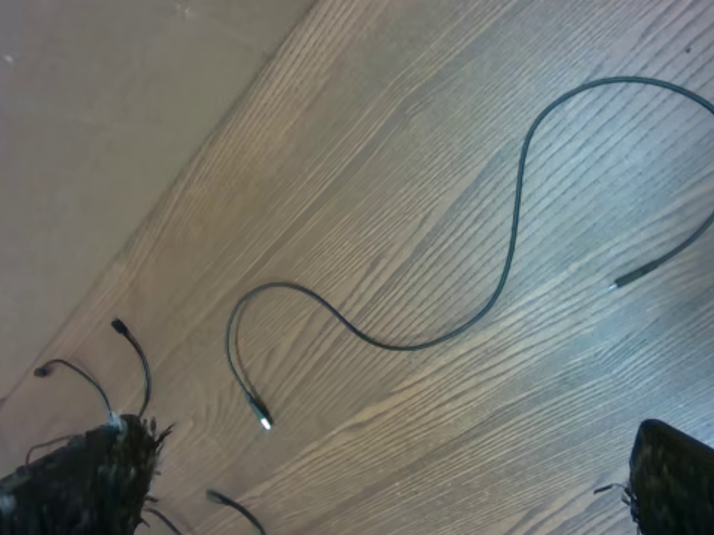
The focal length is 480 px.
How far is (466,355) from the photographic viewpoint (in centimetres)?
45.8

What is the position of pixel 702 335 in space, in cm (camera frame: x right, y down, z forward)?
(27.1, 5.3, 35.4)

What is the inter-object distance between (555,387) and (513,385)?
0.123 feet

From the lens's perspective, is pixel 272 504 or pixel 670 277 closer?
pixel 670 277

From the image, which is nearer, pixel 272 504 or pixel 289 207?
pixel 289 207

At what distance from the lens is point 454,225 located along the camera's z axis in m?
0.45

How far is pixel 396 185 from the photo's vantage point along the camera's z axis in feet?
1.58

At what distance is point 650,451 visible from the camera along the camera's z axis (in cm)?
8.5

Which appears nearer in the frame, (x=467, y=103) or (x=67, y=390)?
(x=467, y=103)

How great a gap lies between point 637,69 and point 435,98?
6.81 inches

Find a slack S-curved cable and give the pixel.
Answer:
(522, 171)

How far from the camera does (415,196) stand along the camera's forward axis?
472 mm

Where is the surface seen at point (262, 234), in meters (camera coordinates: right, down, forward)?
(-0.109, -0.039, 0.577)

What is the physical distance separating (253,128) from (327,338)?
257mm

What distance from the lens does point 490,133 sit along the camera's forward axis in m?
0.43

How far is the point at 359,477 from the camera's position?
536 mm

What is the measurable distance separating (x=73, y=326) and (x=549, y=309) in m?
0.72

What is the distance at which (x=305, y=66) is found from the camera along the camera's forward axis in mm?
524
